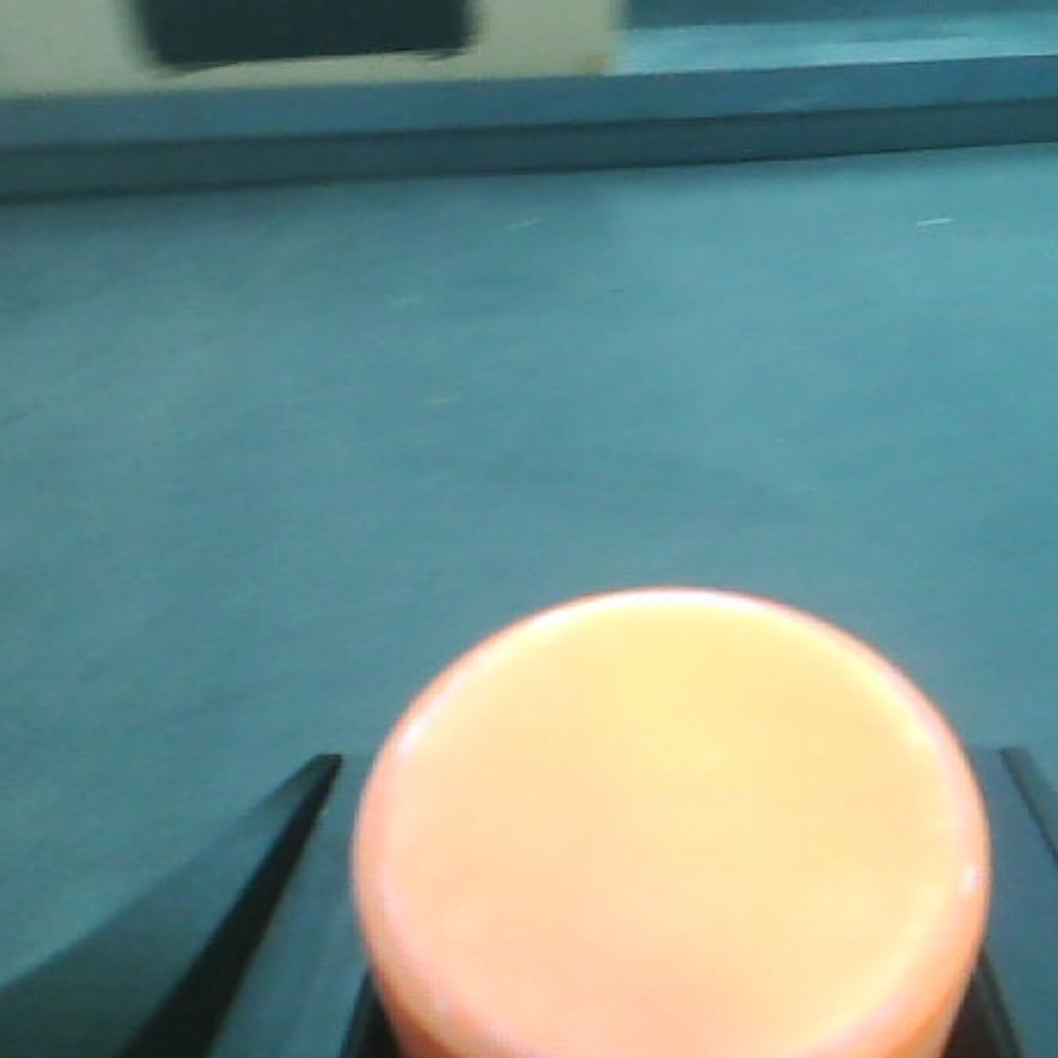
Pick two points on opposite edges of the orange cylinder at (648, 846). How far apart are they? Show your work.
Real size ≈ 4.7 cm
Edge pixels: (355, 846), (987, 846)
Size in the image = 987 - 355 = 632 px
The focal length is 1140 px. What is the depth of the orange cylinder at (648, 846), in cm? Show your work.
Distance = focal length * real size / size in the image = 1140 * 4.7 / 632 = 8.5 cm
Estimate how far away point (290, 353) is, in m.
0.717
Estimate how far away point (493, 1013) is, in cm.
7.5
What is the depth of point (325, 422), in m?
0.665
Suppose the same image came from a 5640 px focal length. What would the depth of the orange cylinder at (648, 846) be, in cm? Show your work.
Distance = focal length * real size / size in the image = 5640 * 4.7 / 632 = 41.9 cm
